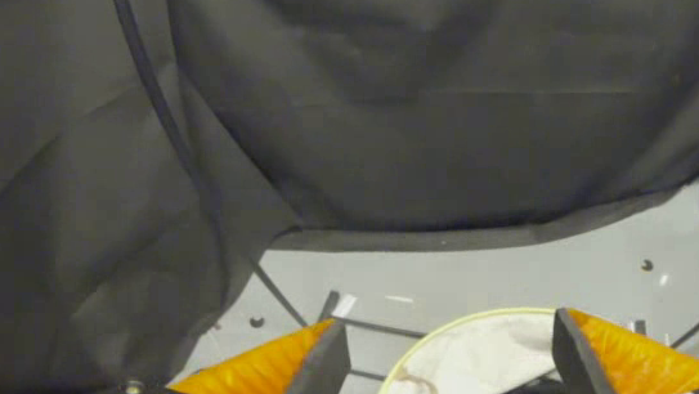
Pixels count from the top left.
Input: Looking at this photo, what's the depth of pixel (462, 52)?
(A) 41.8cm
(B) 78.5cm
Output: (B) 78.5cm
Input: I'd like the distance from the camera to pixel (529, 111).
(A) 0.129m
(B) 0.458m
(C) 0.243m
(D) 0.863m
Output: (D) 0.863m
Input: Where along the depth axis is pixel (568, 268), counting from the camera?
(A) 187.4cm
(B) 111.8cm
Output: (B) 111.8cm
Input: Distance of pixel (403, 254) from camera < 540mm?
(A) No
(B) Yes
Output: (A) No
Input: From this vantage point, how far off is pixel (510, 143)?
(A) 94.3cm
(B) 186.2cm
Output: (A) 94.3cm
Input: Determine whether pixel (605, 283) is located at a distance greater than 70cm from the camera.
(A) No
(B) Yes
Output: (B) Yes
